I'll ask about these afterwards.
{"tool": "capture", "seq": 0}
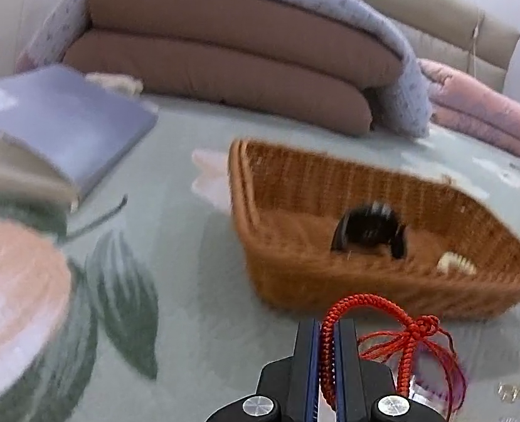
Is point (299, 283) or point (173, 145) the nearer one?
Point (299, 283) is closer.
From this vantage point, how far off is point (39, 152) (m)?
0.303 m, roughly.
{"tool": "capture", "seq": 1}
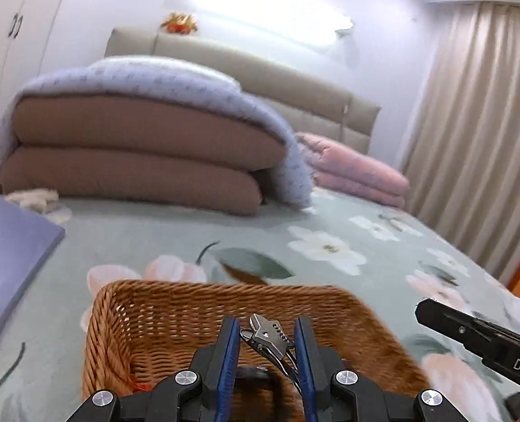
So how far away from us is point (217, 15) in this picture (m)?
About 1.499 m from the camera.
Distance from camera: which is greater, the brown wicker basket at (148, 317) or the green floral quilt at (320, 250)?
The green floral quilt lies farther out.
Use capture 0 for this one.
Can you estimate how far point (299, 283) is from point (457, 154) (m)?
Just about 0.868 m.
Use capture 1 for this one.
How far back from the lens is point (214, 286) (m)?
I'd say 0.264 m.
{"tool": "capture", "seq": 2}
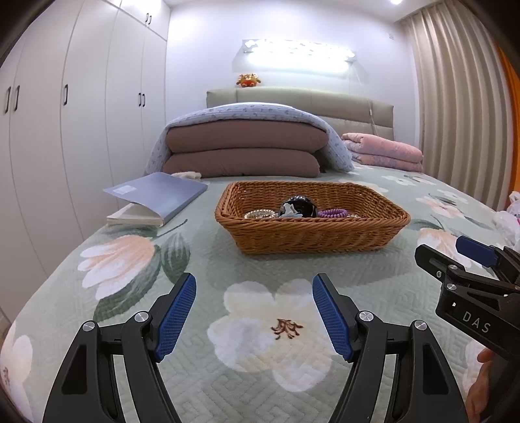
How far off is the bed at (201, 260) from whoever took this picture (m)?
0.269 m.
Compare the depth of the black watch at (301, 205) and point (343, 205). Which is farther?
I'd go with point (343, 205).
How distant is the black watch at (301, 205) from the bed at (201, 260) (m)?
They're about 0.169 m apart.
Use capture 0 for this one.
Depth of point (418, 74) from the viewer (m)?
0.766 m.
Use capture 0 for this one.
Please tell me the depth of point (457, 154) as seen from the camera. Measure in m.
The depth is 0.924 m.
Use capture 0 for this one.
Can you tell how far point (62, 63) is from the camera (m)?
About 0.626 m.
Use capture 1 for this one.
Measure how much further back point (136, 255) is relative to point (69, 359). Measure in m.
Estimated 0.195 m.
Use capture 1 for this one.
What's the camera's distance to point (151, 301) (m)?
Close to 0.234 m.
